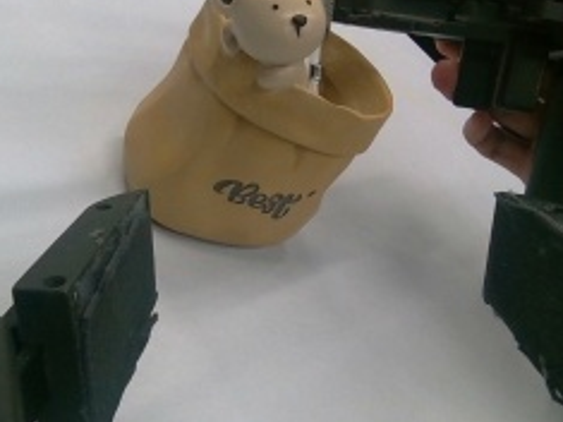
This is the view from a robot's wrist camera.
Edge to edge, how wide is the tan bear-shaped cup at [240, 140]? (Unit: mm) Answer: 72 mm
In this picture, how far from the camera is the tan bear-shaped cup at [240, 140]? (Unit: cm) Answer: 17.1 cm
